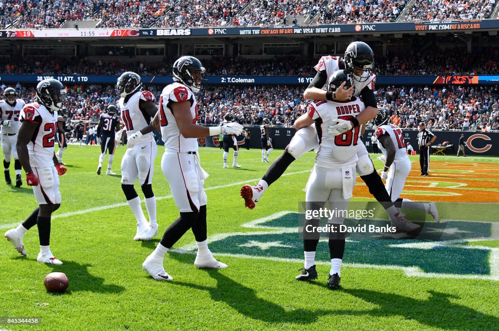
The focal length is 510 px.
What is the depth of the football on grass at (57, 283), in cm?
412.9
